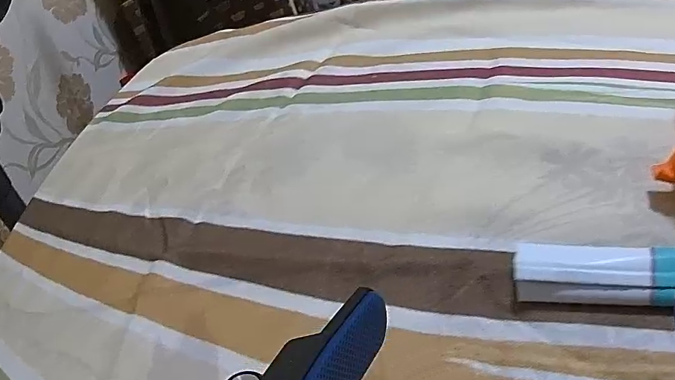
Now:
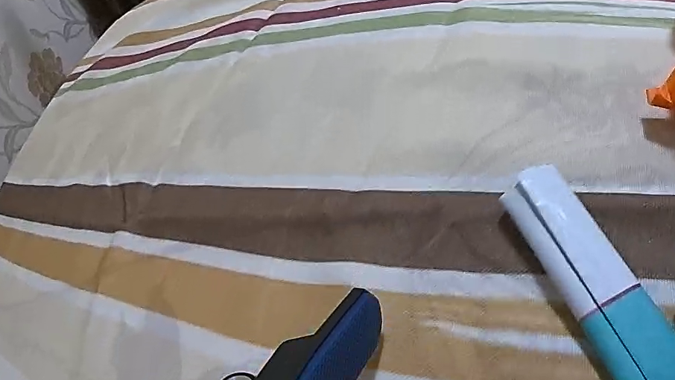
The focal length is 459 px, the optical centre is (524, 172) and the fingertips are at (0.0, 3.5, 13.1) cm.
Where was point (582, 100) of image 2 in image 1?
[597, 173]
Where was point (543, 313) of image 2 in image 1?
[555, 355]
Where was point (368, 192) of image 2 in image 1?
[403, 246]
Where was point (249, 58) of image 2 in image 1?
[291, 115]
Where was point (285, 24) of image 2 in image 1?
[325, 85]
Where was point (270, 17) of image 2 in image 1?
[310, 77]
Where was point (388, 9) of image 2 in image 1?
[423, 80]
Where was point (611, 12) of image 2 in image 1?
[625, 93]
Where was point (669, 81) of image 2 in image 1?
[672, 158]
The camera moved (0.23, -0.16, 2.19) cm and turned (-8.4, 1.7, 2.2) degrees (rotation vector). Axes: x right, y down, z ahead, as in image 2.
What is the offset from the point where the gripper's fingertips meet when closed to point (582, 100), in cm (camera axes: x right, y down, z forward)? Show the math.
In image 1: (597, 173)
Lens distortion: small
Corrected for the turn = (597, 173) rotated by (8.4, -1.7, -2.2) degrees = (582, 103)
Parallax in y = 103 - 100 = 3 px, too small to triangulate
Depth by eye ~ 16.6 cm
Right of the camera = (x - centre x) * depth / focal length = (582 - 524) * 16.6 / 459 = 2.1 cm
Down from the camera = (y - centre y) * depth / focal length = (100 - 172) * 16.6 / 459 = -2.6 cm
Offset = (right, down, depth) - fingertips = (2.1, -2.6, 16.6) - (0.0, 3.5, 13.1) = (2.1, -6.1, 3.5) cm
Between the fingers? no
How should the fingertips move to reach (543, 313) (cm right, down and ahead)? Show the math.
In image 1: (555, 355)
Lens distortion: too large to triangulate
Depth by eye ~ 12.0 cm
Right of the camera = (x - centre x) * depth / focal length = (543 - 524) * 12.0 / 459 = 0.5 cm
Down from the camera = (y - centre y) * depth / focal length = (313 - 172) * 12.0 / 459 = 3.7 cm
Offset = (right, down, depth) - fingertips = (0.5, 3.7, 12.0) - (0.0, 3.5, 13.1) = (0.5, 0.2, -1.1) cm
Between the fingers? yes
